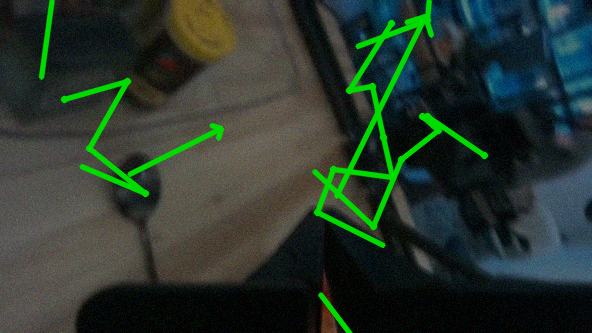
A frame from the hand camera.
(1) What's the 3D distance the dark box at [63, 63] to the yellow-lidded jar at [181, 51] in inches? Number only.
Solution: 2.8
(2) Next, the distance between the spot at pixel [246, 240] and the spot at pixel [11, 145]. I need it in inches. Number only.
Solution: 8.4
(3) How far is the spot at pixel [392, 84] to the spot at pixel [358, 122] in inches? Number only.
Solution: 94.8
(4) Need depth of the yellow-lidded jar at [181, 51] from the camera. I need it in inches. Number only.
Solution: 8.2
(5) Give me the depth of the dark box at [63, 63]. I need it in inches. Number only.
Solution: 6.3
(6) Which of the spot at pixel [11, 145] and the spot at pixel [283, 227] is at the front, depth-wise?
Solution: spot at pixel [11, 145]
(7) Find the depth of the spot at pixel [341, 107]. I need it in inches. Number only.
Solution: 22.5
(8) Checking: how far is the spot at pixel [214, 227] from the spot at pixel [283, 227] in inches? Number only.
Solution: 4.1
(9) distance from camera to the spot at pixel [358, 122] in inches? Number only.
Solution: 23.4
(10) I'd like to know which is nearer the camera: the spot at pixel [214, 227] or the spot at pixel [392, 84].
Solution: spot at pixel [214, 227]
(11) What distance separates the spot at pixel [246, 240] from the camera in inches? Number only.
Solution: 13.1
